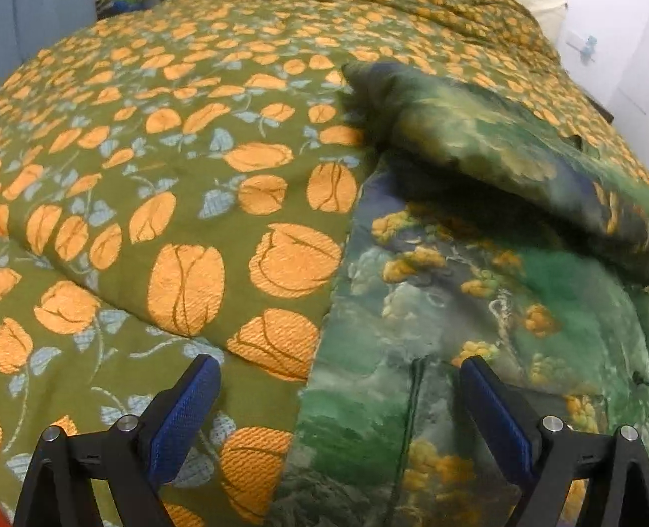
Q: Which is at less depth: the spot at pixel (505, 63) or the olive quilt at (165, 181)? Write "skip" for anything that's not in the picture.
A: olive quilt at (165, 181)
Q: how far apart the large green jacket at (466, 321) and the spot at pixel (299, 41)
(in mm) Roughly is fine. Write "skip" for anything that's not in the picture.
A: 457
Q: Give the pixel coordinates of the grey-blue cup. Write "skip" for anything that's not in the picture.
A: skip
